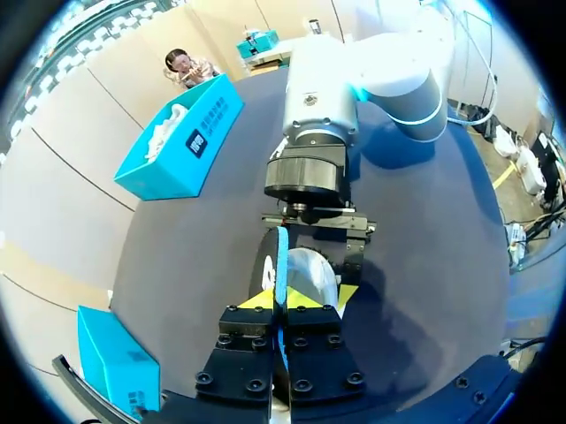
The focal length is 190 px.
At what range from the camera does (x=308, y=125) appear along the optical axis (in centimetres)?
18.6

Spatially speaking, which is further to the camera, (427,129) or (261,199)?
(261,199)

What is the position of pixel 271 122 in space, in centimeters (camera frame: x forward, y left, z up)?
(43.7, 2.7, 24.2)

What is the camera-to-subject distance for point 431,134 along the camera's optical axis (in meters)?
0.189

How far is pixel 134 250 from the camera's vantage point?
16.42 inches

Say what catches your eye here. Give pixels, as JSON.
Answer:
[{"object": "insole", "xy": [281, 256]}]

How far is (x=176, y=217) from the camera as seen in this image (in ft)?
1.310

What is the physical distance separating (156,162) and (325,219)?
0.316m

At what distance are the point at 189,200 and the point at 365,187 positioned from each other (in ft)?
1.239

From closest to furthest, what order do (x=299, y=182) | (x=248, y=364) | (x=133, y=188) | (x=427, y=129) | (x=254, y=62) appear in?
(x=248, y=364), (x=299, y=182), (x=427, y=129), (x=133, y=188), (x=254, y=62)

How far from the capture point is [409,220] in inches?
9.07

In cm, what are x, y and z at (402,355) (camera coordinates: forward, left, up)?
(15.3, -15.9, -18.2)

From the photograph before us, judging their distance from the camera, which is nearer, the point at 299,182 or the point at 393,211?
the point at 299,182

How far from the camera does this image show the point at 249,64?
1.315 m

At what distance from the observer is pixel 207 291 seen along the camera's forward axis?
0.289 metres

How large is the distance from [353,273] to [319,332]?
4.73 inches

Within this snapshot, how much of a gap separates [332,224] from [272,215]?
0.077 m

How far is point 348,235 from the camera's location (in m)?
0.180
